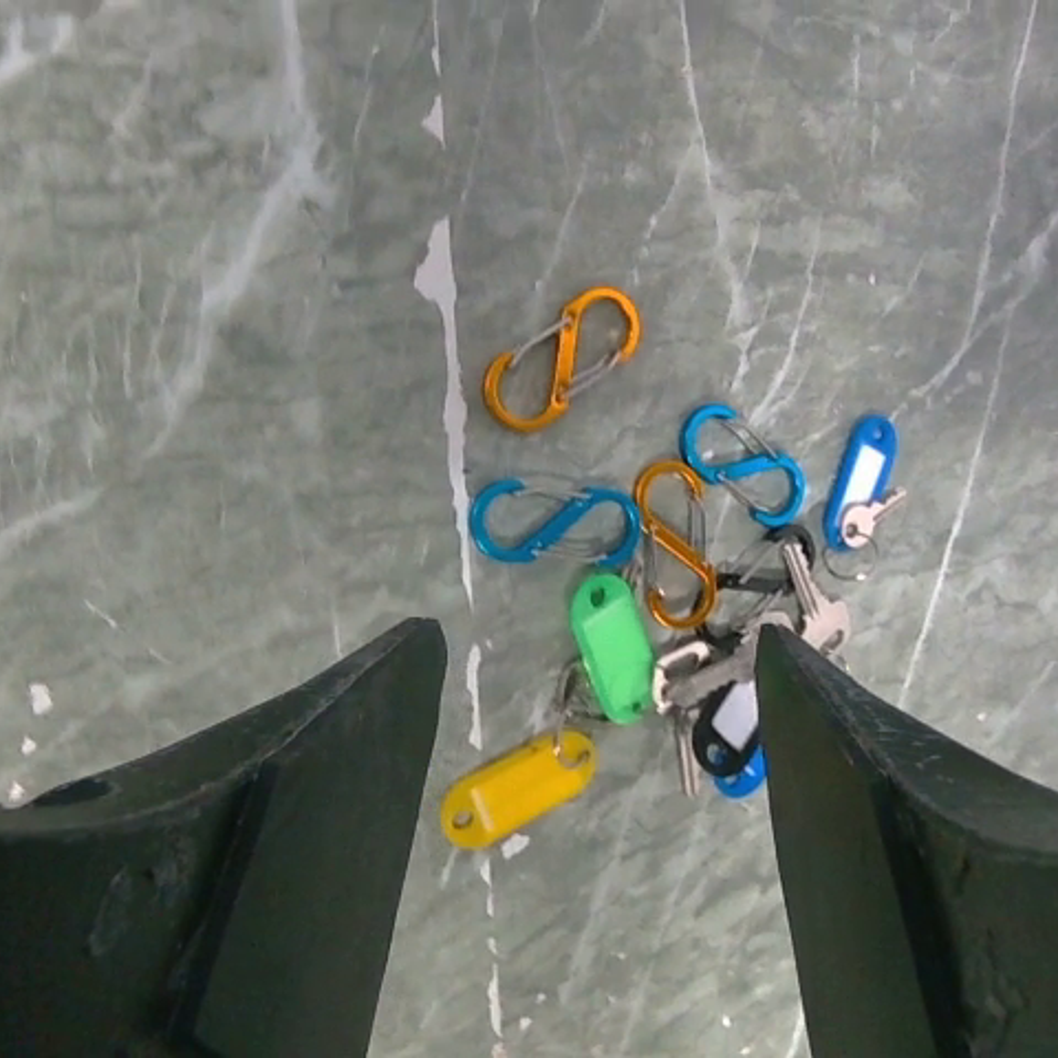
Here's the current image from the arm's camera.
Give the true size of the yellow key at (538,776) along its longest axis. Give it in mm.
48

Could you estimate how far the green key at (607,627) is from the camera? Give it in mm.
254

